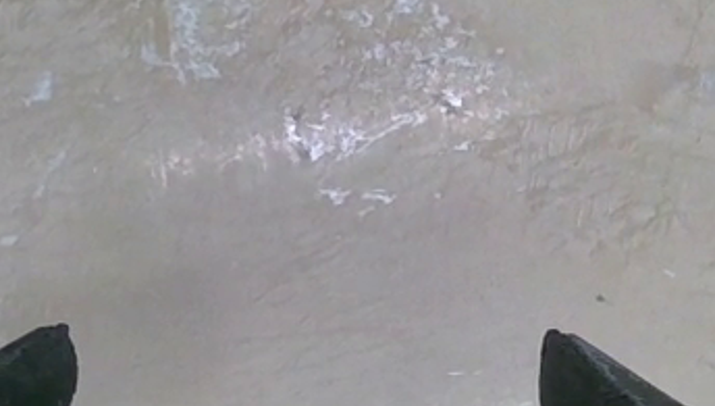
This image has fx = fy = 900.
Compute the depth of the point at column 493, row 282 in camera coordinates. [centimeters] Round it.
Approximately 35 cm.
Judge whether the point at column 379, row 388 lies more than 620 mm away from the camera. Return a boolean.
False
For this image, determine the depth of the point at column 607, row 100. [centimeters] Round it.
Approximately 37 cm.
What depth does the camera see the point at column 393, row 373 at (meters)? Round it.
Approximately 0.34 m.
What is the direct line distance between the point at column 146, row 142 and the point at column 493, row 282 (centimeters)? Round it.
Approximately 14 cm.
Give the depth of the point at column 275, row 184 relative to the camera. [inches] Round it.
Approximately 13 in.
